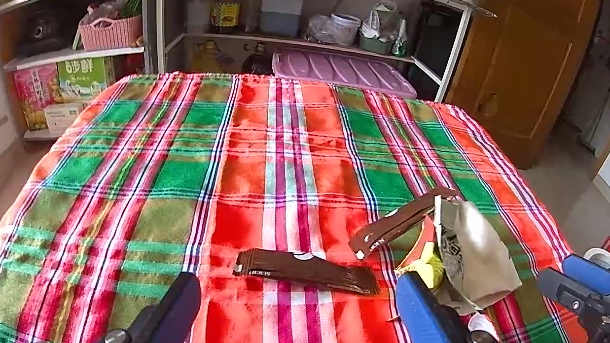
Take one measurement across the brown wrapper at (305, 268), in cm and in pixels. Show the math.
Physical size ≈ 9.2 cm
Edges: (237, 258), (375, 280)
Size in pixels = √((375 − 237)² + (280 − 258)²) = 140 px
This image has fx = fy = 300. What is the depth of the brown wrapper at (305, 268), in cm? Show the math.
Distance from the camera = focal length × physical size / size in pixels = 300 × 9.2 / 140 = 19.7 cm
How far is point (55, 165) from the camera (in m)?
0.231
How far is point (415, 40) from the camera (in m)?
1.180
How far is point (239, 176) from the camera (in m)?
0.257
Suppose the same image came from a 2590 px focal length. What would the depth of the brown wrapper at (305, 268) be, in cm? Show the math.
Distance from the camera = focal length × physical size / size in pixels = 2590 × 9.2 / 140 = 170.2 cm
